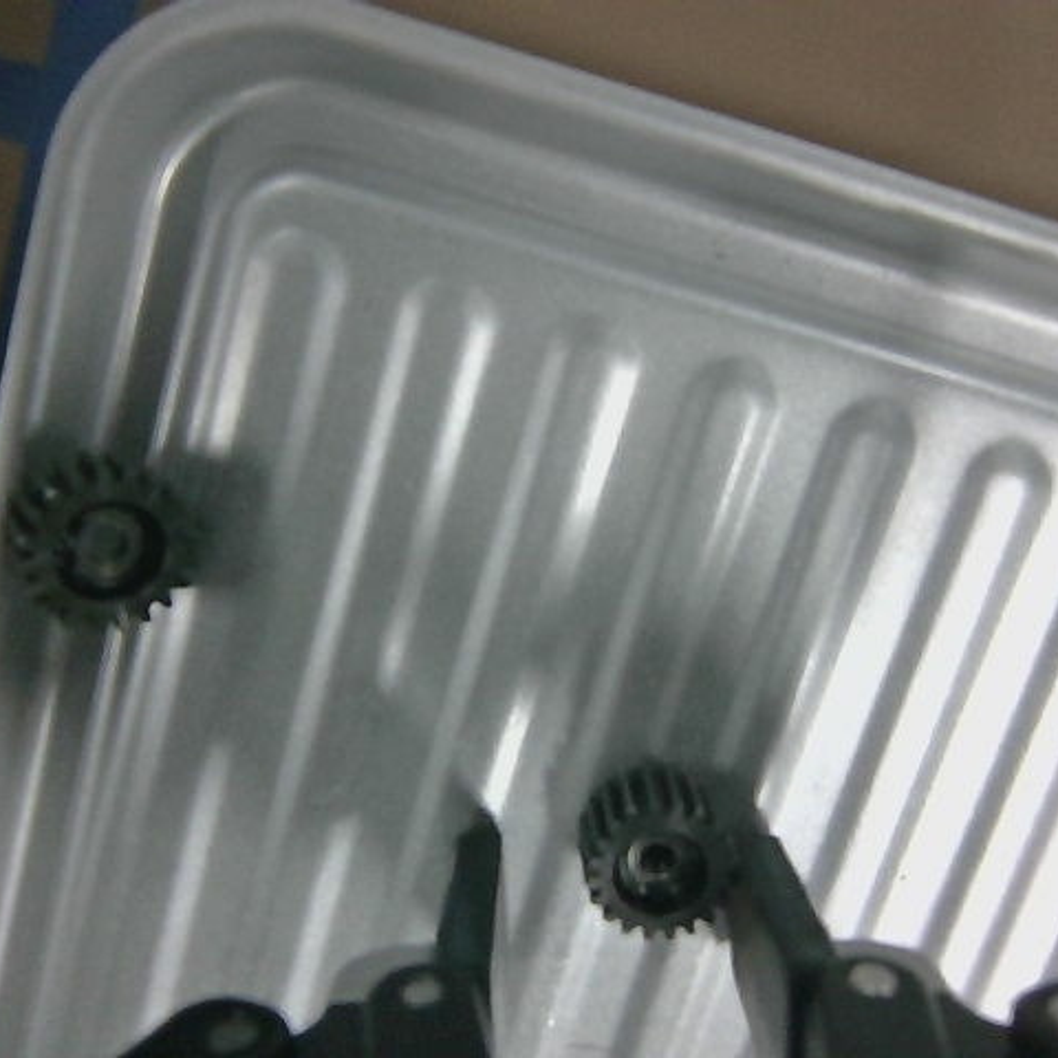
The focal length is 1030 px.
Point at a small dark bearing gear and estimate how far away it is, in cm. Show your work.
Pixel: (655, 847)
Edge pixels: (617, 776), (694, 930)
Apparent span = √((694 − 617)² + (930 − 776)²) = 172 px
Real span ≈ 2.3 cm
Depth = focal length × real span ÷ apparent span = 1030 × 2.3 ÷ 172 = 13.8 cm
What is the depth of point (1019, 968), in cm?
16.0
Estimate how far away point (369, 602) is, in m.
0.15
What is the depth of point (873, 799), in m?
0.15
